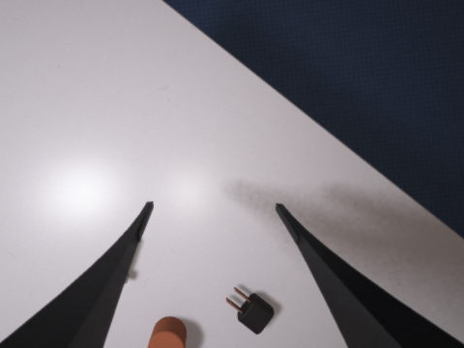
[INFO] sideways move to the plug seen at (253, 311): 39mm to the right
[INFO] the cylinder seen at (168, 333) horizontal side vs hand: Left
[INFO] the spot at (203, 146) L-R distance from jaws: 7mm to the left
